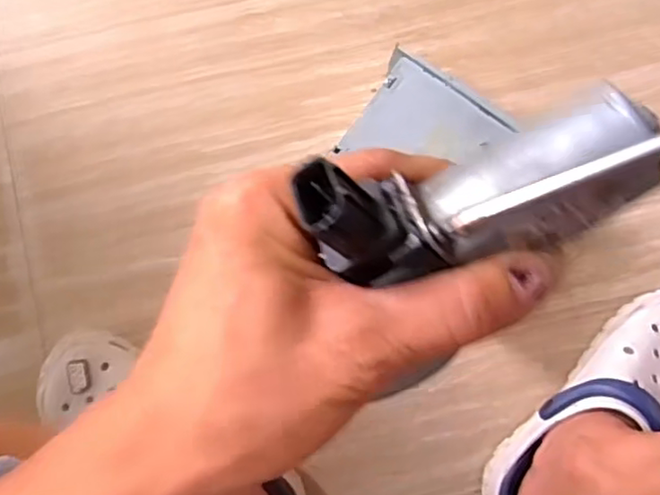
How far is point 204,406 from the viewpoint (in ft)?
0.571

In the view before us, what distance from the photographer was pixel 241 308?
17.5 centimetres

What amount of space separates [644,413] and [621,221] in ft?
0.618

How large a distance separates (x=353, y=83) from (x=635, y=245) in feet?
1.061

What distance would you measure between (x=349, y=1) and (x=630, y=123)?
0.537m

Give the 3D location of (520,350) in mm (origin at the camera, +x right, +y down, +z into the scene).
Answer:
(190, 99, 654)

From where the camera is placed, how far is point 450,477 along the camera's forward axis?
0.637 metres

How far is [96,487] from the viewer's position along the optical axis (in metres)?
0.175

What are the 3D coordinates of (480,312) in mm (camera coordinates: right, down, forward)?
(41, 17, 178)

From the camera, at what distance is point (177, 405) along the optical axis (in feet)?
0.578

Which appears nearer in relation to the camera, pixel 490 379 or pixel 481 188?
pixel 481 188

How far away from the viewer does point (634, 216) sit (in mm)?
632

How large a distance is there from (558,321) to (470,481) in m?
0.177

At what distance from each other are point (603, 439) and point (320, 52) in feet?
1.438

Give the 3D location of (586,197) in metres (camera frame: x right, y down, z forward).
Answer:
(0.072, -0.015, 0.178)

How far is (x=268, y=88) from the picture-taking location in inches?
25.54

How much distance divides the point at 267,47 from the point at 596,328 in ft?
1.449

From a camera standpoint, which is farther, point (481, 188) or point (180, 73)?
point (180, 73)

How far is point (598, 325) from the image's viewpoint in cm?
64.9

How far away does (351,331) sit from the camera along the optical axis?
0.578 ft

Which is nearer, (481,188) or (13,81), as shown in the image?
(481,188)
